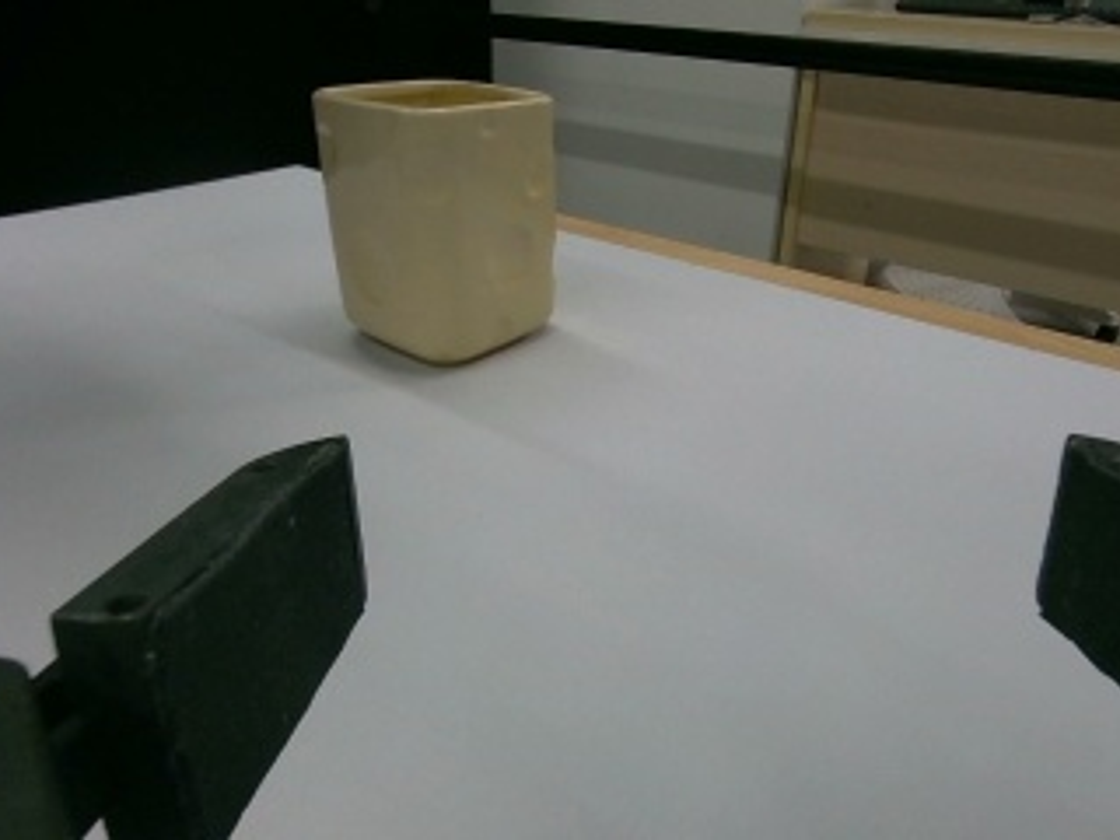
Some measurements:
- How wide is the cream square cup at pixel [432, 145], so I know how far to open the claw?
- 98 millimetres
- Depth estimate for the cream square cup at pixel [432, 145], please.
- 287 millimetres
